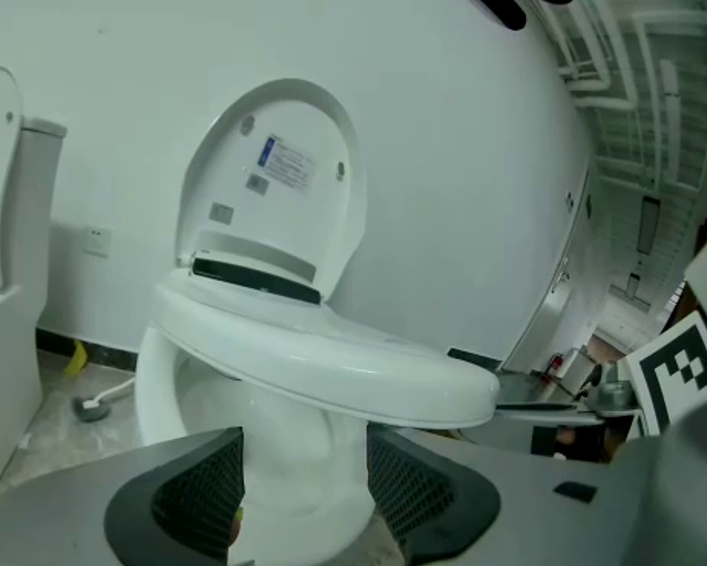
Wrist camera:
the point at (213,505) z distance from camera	59 millimetres
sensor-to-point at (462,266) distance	1100 millimetres
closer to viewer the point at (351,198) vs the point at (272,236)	the point at (272,236)
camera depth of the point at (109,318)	457 millimetres
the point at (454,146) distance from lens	873 millimetres
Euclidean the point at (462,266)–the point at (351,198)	721 millimetres
